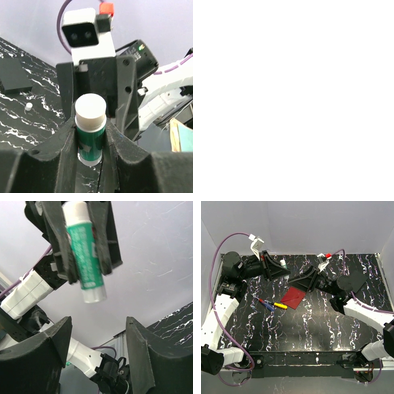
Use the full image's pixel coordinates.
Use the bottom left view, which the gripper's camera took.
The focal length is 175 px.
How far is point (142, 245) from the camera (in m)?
0.641
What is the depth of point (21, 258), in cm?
69.9
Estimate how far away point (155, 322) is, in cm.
73.0
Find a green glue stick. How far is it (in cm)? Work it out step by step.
Pixel: (85, 249)
Edge pixels: (73, 254), (96, 248)
Apparent span = √((96 - 73)² + (254 - 248)²) = 24 px
Real span ≈ 1.7 cm
Depth = focal length · real span / apparent span = 175 · 1.7 / 24 = 12.4 cm
